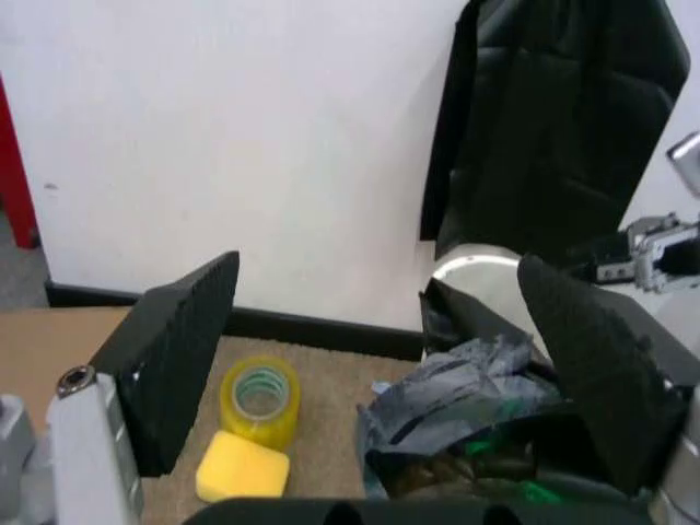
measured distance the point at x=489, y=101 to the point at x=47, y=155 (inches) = 26.3
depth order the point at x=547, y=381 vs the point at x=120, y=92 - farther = point at x=120, y=92
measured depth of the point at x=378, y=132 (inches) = 21.6
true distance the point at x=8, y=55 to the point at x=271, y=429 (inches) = 21.5
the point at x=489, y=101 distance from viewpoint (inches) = 18.8
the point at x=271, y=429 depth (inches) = 20.3
